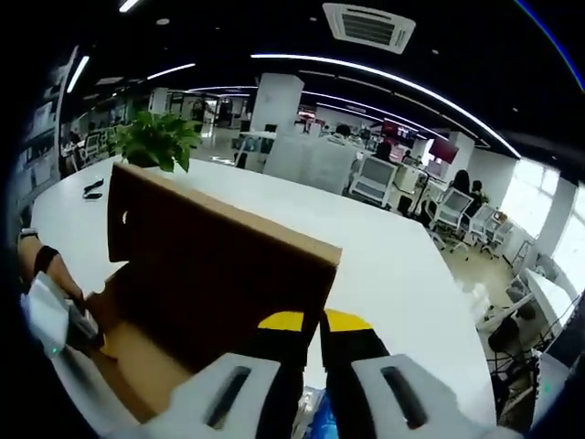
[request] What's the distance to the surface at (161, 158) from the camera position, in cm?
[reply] around 47.5 centimeters
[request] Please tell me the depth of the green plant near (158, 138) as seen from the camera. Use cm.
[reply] around 44.8 centimeters
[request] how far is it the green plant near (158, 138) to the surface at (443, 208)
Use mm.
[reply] around 2977 millimeters
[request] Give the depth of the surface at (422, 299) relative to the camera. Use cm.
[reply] around 42.3 centimeters
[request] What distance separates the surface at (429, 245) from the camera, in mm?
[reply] around 711 millimeters
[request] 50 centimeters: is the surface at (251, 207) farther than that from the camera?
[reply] yes
